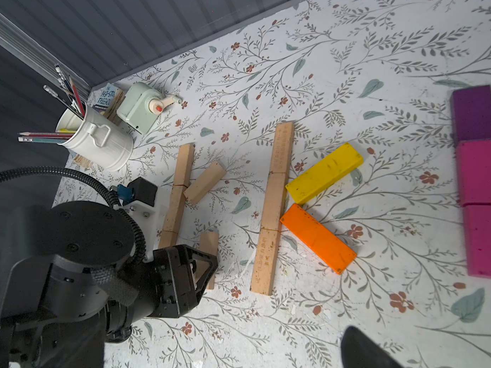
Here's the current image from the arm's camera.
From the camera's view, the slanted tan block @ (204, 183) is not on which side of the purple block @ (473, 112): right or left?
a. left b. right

b

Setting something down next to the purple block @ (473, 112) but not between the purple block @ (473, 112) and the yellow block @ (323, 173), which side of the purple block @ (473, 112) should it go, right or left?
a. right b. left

a

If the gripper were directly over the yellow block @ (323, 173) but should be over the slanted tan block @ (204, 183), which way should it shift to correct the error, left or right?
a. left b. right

a

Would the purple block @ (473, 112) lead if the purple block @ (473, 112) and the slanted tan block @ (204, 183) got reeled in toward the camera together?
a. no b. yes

b

